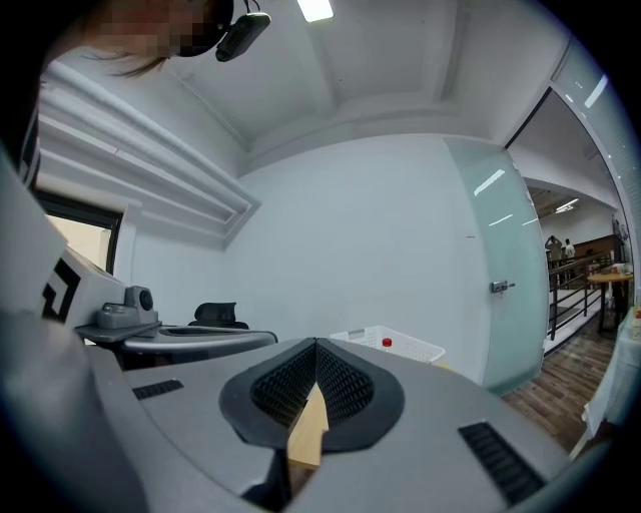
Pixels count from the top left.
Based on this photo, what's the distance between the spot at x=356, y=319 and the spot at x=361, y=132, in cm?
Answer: 197 centimetres.
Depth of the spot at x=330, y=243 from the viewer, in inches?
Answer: 48 inches.
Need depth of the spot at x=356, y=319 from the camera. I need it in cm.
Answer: 109 centimetres.
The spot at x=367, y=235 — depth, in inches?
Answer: 45 inches.
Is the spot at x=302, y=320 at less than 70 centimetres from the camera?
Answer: No.
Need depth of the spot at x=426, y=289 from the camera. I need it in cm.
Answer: 98 centimetres.
